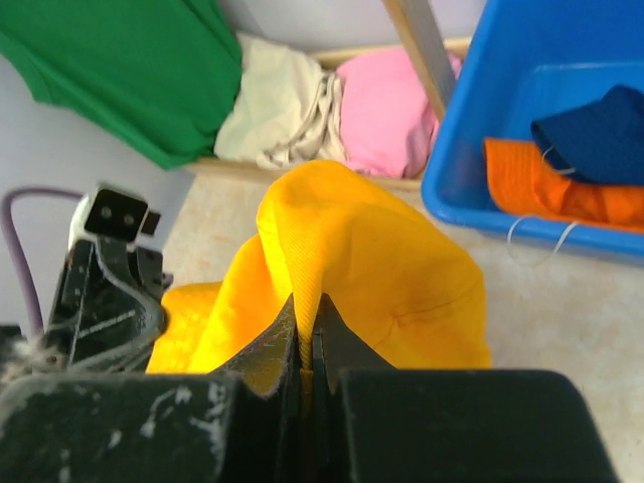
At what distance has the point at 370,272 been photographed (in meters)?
0.167

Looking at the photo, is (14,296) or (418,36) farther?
(14,296)

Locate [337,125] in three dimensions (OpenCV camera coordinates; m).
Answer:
(0.024, -0.179, 0.591)

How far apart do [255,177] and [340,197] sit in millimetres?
544

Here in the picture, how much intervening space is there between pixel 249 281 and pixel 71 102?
59.1cm

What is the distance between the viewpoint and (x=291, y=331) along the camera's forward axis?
3.98 inches

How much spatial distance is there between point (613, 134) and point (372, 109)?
289 millimetres

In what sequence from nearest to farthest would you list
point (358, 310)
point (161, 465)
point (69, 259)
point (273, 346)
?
point (161, 465)
point (273, 346)
point (358, 310)
point (69, 259)

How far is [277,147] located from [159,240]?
1.158 ft

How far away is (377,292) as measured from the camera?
171 mm

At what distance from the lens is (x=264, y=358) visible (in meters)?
0.084

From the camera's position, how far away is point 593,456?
0.030m

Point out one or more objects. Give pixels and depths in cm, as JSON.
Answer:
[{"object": "blue bin", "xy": [483, 121], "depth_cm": 45.9}, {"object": "navy hat", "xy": [594, 132], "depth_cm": 37.4}, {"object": "orange hat", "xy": [543, 192], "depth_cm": 40.9}]

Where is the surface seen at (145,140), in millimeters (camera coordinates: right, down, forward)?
(-297, -176, 660)

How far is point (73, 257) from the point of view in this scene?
0.274 m

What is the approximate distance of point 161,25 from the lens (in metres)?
0.573

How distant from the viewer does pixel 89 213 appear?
302 millimetres
